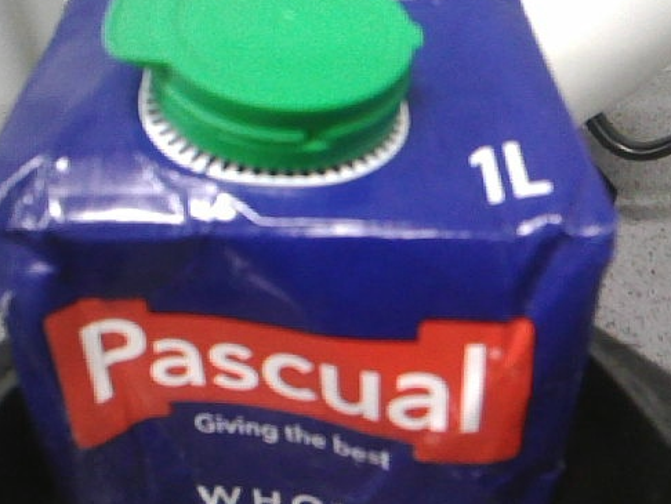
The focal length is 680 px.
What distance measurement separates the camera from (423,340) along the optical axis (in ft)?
0.210

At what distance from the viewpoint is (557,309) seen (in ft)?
0.205

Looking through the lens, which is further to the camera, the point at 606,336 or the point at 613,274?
the point at 613,274

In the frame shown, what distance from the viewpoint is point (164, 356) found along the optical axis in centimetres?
6.8

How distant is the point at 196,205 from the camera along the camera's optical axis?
5.9cm

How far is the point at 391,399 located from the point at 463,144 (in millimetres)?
26

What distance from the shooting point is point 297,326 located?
64 mm

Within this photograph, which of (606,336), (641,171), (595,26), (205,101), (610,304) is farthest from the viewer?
(641,171)

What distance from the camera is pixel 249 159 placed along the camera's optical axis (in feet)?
0.199

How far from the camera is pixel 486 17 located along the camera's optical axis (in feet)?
0.255

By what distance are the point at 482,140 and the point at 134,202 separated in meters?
0.033

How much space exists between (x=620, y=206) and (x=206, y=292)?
0.369 meters

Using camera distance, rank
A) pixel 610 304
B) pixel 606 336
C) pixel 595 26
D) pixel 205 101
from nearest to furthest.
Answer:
pixel 205 101, pixel 606 336, pixel 595 26, pixel 610 304

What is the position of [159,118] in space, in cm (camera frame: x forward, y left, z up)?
(6.5, 1.7, 1.3)

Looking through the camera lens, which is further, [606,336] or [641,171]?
[641,171]

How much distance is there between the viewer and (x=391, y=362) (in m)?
0.066

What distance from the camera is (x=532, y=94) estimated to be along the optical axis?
69mm

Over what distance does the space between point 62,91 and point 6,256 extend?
20 millimetres

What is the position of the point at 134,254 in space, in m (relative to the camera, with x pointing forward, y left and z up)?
(0.060, 0.018, 0.000)

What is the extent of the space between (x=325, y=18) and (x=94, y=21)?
0.033 meters

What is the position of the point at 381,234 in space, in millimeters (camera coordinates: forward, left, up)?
(58, -4, 2)

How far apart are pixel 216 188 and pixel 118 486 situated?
0.041 meters

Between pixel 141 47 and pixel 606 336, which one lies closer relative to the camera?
pixel 141 47
